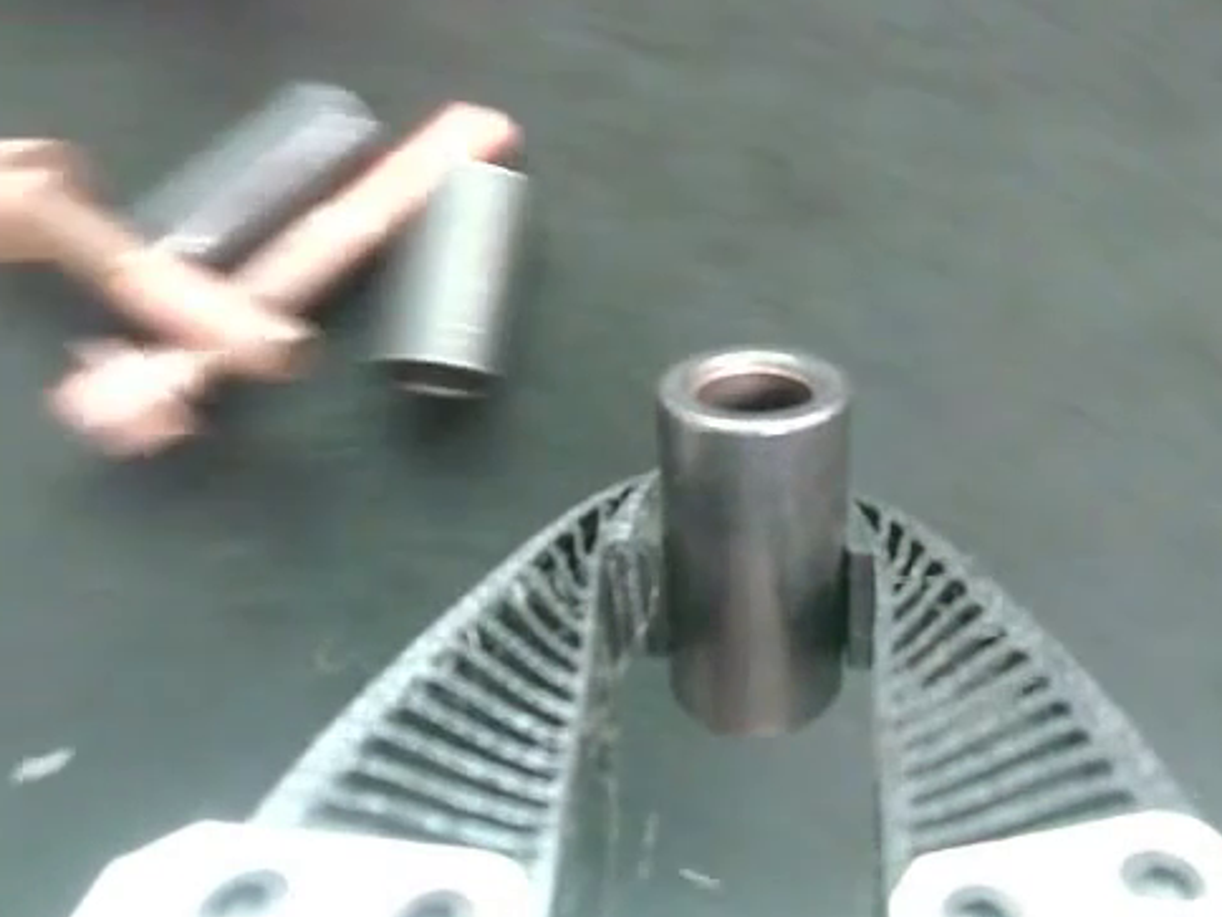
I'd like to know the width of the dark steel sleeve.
0.018 metres.
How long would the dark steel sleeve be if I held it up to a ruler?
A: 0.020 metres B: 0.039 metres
B
